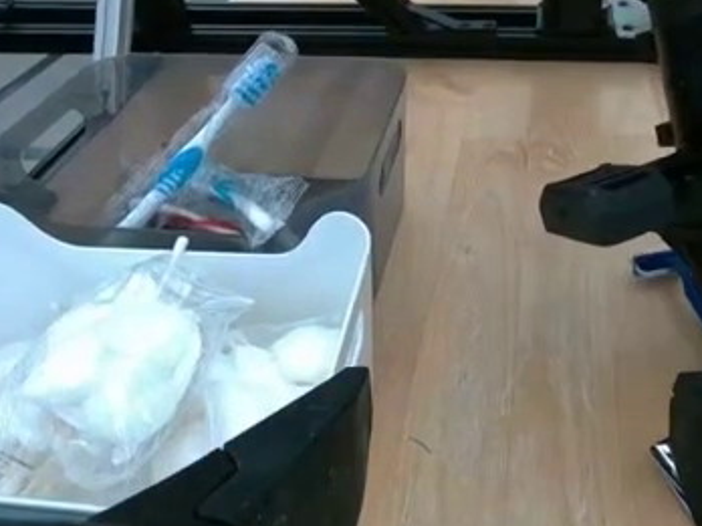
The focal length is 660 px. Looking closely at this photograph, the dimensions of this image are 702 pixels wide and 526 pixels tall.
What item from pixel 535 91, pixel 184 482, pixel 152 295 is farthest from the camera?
pixel 535 91

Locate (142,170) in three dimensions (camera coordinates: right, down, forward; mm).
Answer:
(-115, -52, 389)

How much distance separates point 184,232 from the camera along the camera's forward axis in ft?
1.030

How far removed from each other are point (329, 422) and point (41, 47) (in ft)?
2.253

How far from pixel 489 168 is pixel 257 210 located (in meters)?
0.184

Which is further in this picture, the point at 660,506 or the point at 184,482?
the point at 660,506

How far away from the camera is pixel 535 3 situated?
58.7 cm

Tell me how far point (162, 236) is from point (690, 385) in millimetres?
262

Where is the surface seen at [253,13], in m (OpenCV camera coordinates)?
(-0.088, -0.232, 0.632)

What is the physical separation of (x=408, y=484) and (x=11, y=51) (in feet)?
1.993

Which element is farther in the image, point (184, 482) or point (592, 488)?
point (592, 488)

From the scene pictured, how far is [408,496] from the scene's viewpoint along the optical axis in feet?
0.844

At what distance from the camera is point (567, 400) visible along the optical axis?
0.279 meters

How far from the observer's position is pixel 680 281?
321 mm

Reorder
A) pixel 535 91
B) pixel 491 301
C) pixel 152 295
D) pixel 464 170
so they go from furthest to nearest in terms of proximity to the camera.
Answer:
pixel 535 91, pixel 464 170, pixel 491 301, pixel 152 295

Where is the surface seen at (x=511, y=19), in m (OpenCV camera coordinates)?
(0.142, -0.215, 0.564)

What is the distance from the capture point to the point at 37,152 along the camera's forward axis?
358 mm

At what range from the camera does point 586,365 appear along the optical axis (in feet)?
0.959

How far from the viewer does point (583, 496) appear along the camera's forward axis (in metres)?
0.243

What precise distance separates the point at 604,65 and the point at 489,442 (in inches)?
15.02

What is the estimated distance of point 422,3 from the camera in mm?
628

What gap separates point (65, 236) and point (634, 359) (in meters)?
0.272

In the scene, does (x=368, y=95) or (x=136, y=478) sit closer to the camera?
(x=136, y=478)
